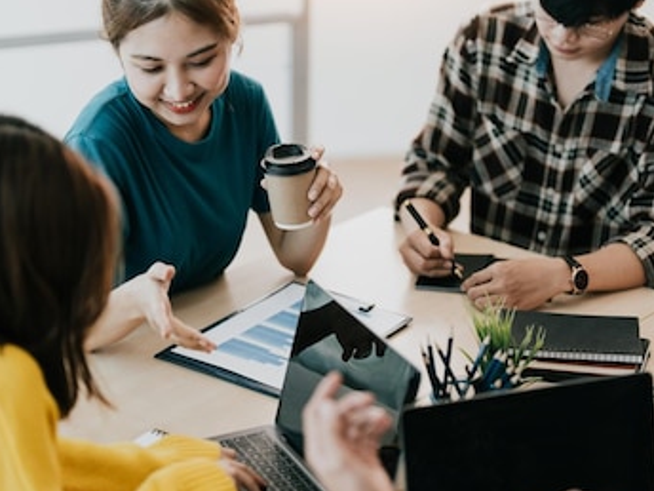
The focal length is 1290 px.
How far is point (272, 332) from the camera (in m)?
1.840
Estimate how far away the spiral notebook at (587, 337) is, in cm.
178.7
